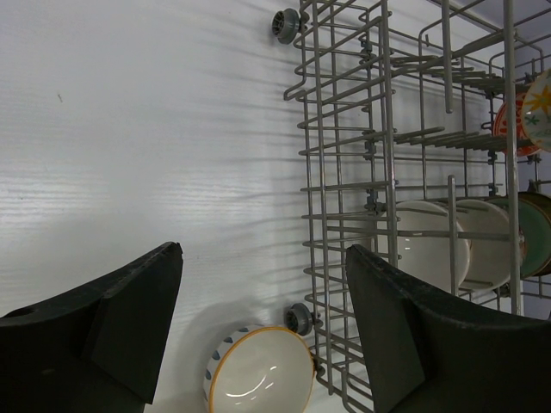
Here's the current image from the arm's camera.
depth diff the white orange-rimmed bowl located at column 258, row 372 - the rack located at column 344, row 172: -88 millimeters
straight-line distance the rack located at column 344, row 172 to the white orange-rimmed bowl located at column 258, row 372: 256 millimeters
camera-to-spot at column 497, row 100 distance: 591 millimeters
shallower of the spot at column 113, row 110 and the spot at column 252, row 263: The spot at column 113, row 110
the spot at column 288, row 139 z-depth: 393 millimeters
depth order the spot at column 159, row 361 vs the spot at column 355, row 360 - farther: The spot at column 355, row 360
